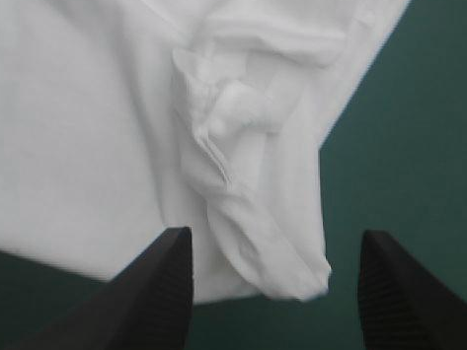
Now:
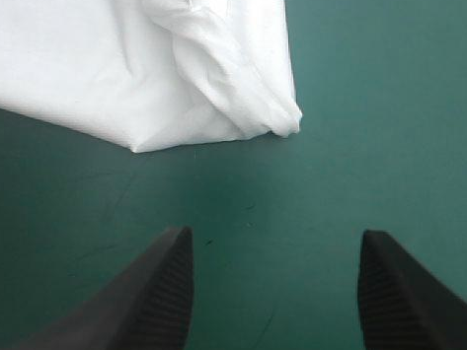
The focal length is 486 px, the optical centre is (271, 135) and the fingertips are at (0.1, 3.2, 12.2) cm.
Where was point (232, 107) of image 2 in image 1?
[262, 282]
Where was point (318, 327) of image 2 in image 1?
out of view
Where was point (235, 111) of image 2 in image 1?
[265, 285]
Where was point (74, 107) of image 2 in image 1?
[109, 266]
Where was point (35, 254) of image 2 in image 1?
out of view
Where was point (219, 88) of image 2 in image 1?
[250, 263]
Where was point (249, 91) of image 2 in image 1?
[280, 267]
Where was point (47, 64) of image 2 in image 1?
[87, 221]
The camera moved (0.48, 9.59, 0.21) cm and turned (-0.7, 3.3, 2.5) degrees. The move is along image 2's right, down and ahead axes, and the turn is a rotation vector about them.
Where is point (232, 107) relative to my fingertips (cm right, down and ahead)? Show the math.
Match in image 1: (262, 282)
Lens distortion: small
With the camera's turn undone = (262, 282) rotated by (0.7, -3.3, -2.5) degrees = (240, 277)
Shift in y = 277 - 107 = 170 px
Pixels from centre = 277 - 135 = 142 px
Depth = (focal length · move down - pixels from centre · move ahead) / shift = (486 · 9.59 - 142 · 0.21) / 170 = (4660.74 - 29.82) / 170 = 4630.92 / 170 = 27.2 cm
Right of the camera = (x - centre x) · depth / focal length = (232 - 271) · 27.2 / 486 = -2.2 cm
Down from the camera = (y - centre y) · depth / focal length = (107 - 135) · 27.2 / 486 = -1.6 cm
Offset = (right, down, depth) - fingertips = (-2.2, -1.6, 27.2) - (0.1, 3.2, 12.2) = (-2.3, -4.8, 15.0) cm
If I closed now, would that point be between the fingertips? no
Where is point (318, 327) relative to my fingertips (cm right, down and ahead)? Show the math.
Match in image 1: out of view, so can't triangulate
Depth ≈ 30.9 cm
Right of the camera = (x - centre x) · depth / focal length = (318 - 271) · 30.9 / 486 = 3.0 cm
Down from the camera = (y - centre y) · depth / focal length = (327 - 135) · 30.9 / 486 = 12.2 cm
Offset = (right, down, depth) - fingertips = (3.0, 12.2, 30.9) - (0.1, 3.2, 12.2) = (2.9, 9.0, 18.7) cm
If I closed now, would that point be between the fingertips? no
